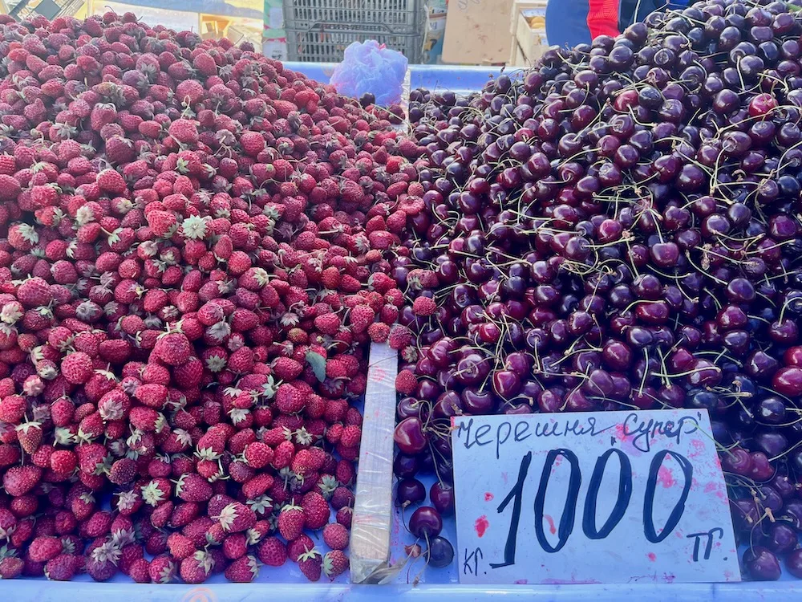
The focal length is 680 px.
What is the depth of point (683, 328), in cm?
59.9
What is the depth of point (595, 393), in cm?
58.8
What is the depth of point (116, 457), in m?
0.574
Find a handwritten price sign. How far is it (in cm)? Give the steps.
Location: (591, 498)
Endpoints: (456, 491), (728, 506)
Size in pixels = √((728 − 456)² + (506 − 491)²) = 272 px
Real size ≈ 22.7 cm
Distance = focal length × real size ÷ size in pixels = 680 × 22.7 ÷ 272 = 56.8 cm
